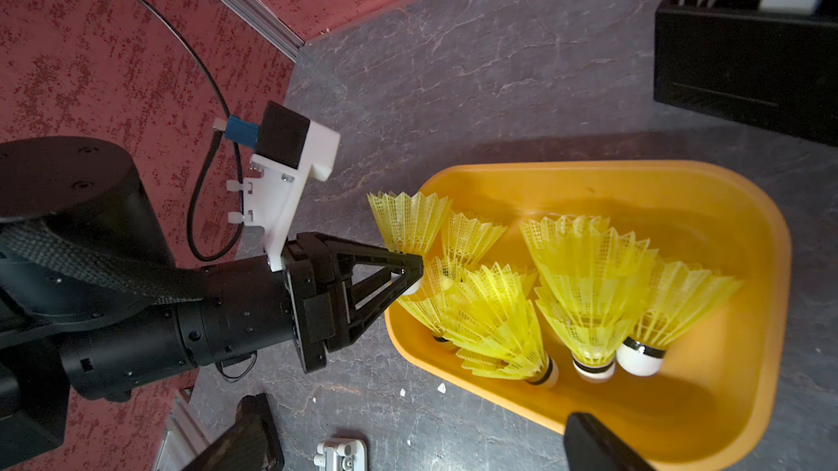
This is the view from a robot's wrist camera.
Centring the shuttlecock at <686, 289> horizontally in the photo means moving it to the left.
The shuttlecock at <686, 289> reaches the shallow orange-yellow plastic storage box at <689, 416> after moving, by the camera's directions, 18 mm to the right, 77 mm down and 19 mm forward.
